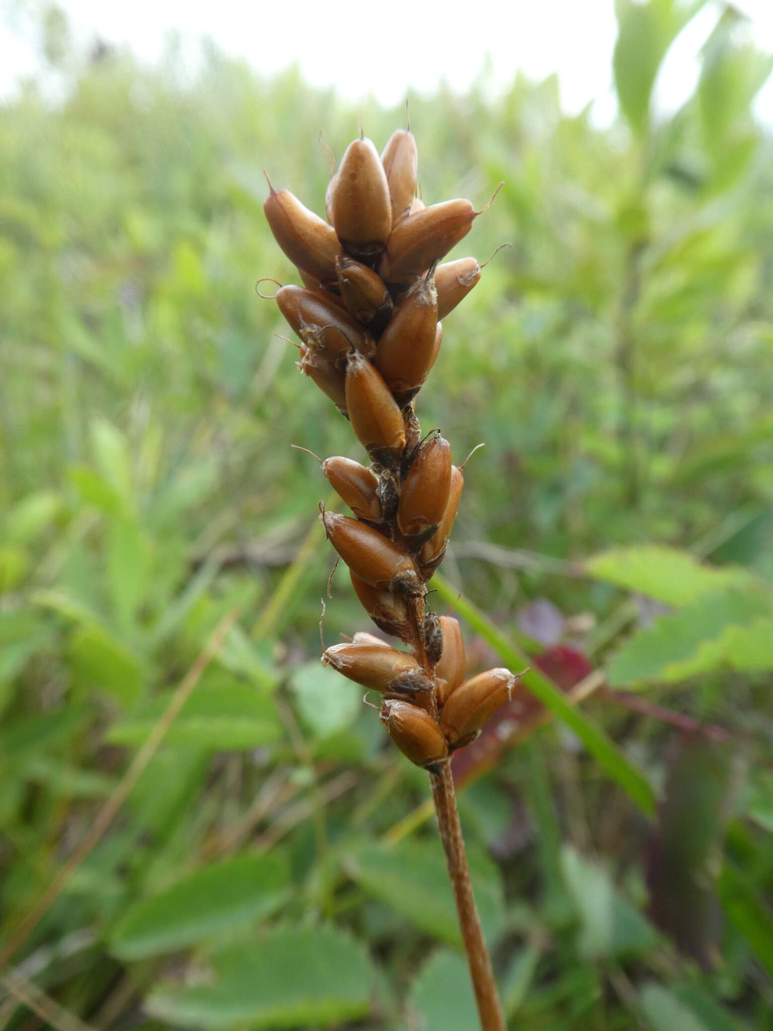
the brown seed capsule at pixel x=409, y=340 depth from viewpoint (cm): 6.7
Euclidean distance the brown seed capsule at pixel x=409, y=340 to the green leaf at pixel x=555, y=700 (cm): 5.3
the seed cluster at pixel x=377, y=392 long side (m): 0.048
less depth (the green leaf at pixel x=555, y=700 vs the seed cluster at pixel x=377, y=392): seed cluster
